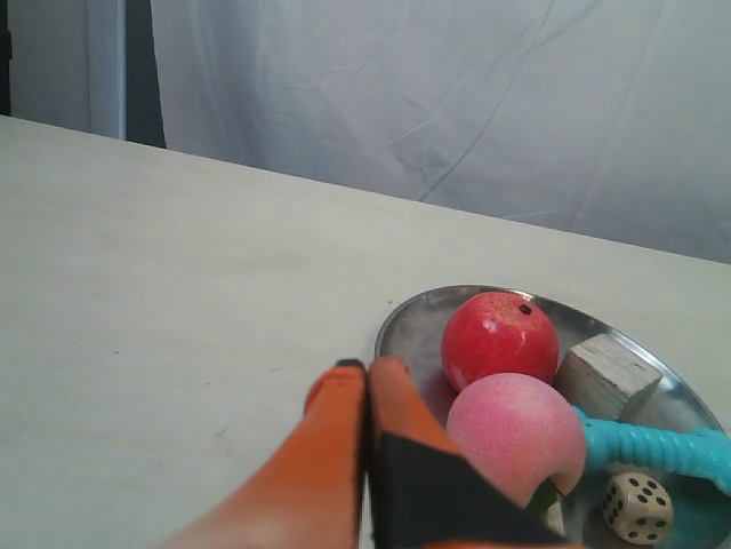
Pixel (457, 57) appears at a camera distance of 0.745 m.
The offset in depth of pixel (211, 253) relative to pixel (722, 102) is -0.255 m.
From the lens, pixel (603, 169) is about 0.811 m away.
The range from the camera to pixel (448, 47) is 0.739 m.
